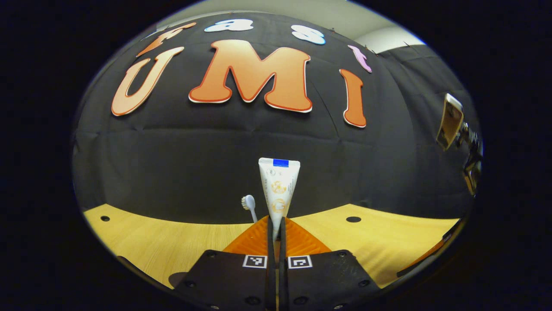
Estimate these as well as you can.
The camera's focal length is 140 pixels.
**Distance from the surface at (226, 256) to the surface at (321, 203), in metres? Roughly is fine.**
Around 0.46 m

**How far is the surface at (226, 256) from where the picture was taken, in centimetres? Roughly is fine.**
Around 6 cm

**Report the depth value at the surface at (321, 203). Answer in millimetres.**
Around 456 mm

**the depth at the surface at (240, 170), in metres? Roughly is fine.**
Around 0.36 m

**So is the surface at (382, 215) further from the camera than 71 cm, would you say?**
No

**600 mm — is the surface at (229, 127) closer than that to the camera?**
Yes

